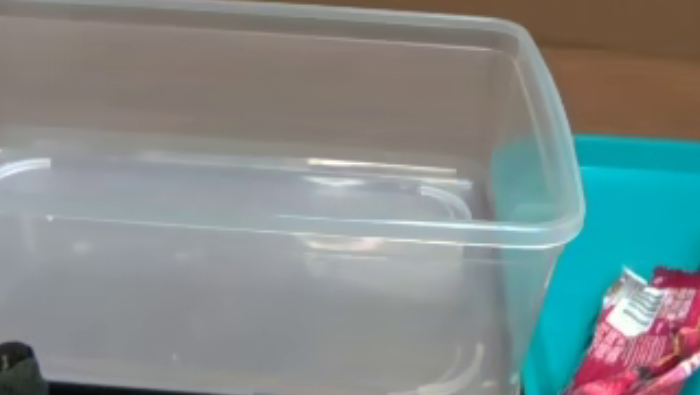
1. From this vantage point, how far off is pixel <687, 152>? (in inches)
~16.9 in
2. Work out how much farther pixel <295, 77> lies from the camera than pixel <163, 231> does. (in inches)
~5.6 in
3. is pixel <622, 242> further away than 7 in from cam
Yes
4. What's the depth of pixel <413, 240> in this frame? (in inches)
~9.3 in
5. Is pixel <110, 343> less than 30 in away from where the picture was taken?
Yes
6. Tell me if pixel <330, 110> is nearer to the camera than 6.9 in.
No
